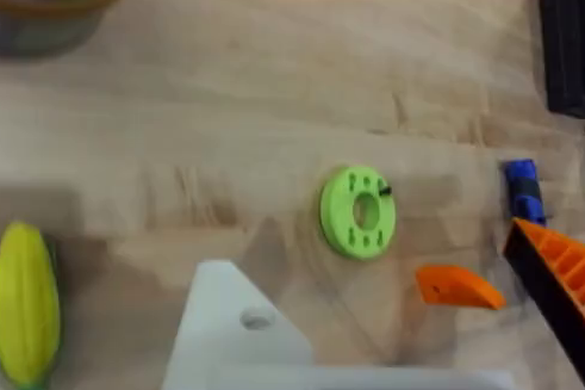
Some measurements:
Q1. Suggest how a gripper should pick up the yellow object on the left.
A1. Close the jaws gently across its narrow sides near the middle, so it stays balanced.

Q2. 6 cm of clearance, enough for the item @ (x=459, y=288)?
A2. Yes.

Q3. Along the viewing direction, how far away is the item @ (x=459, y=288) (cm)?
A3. 45.6

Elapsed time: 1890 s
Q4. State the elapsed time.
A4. 1890 s

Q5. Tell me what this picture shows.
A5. A wooden surface seen from above holds a light green ring, a long yellow object, a small blue item and an orange piece, with a white part and an orange and black part intruding at the edges.

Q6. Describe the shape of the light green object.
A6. It is a round ring with a large hole in the middle and smaller holes around it.

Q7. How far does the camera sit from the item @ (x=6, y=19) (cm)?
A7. 20.2

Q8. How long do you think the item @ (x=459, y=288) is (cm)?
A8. 8.6

